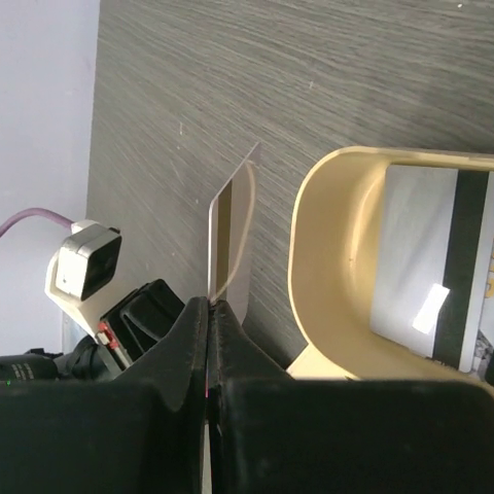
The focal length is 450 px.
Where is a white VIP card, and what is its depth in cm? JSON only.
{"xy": [440, 203], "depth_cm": 19.0}
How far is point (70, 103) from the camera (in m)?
0.641
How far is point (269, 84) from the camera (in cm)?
28.7
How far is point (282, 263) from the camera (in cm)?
29.9
